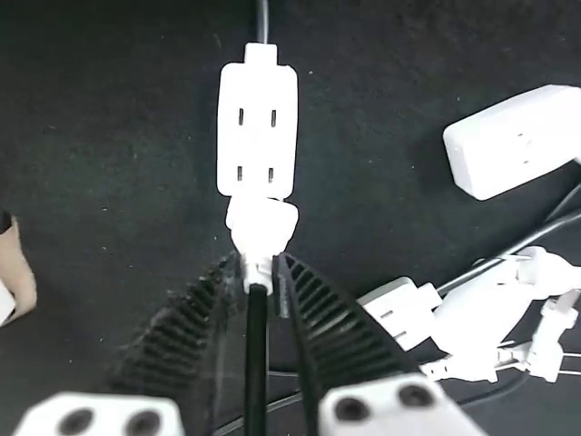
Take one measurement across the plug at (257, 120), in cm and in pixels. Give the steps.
Physical size: about 2.9 cm
Endpoints: (218, 118), (297, 123)
Size in pixels = sqrt((297 - 218)^2 + (123 - 118)^2) = 79 px
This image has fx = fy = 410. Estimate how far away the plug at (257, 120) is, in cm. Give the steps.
Distance = focal length * physical size / size in pixels = 410 * 2.9 / 79 = 15.1 cm
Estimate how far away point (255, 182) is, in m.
0.152
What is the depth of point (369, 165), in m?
0.181
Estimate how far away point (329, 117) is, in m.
0.171
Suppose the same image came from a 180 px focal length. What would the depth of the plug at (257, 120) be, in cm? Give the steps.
Distance = focal length * physical size / size in pixels = 180 * 2.9 / 79 = 6.6 cm
